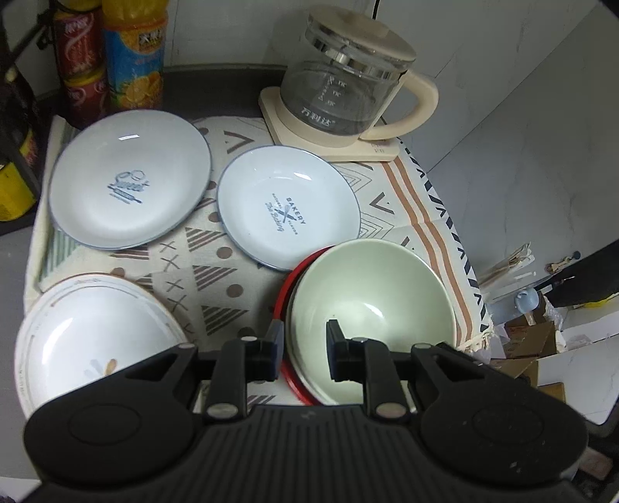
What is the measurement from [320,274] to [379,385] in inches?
6.65

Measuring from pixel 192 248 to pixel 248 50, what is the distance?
0.332 metres

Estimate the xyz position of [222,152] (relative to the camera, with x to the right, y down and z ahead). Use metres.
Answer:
(-0.112, -0.141, 0.353)

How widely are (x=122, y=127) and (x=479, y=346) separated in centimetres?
64.0

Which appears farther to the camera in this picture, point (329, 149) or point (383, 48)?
point (329, 149)

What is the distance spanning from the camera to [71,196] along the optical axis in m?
0.244

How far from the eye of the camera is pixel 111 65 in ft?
0.729

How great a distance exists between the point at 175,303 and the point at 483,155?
1046 millimetres

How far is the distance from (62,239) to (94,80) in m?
0.204

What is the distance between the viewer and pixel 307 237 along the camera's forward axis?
34.7 cm

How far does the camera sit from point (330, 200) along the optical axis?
368 mm

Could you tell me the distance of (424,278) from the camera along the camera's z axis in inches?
10.05

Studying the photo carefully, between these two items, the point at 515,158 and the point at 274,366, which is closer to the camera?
the point at 274,366

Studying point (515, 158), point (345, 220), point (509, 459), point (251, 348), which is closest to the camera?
point (509, 459)

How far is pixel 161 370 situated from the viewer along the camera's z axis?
8.0 cm

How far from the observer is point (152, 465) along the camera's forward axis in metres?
0.038

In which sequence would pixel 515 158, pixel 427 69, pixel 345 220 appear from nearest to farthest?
pixel 345 220
pixel 427 69
pixel 515 158

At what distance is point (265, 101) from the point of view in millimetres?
393

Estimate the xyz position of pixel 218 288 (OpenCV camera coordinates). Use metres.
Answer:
(-0.091, 0.032, 0.287)

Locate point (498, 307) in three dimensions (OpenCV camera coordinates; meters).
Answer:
(0.572, 0.147, 0.711)

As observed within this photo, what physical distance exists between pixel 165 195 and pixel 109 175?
0.280 feet

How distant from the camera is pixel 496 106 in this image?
72.4 centimetres

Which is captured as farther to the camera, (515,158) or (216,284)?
(515,158)
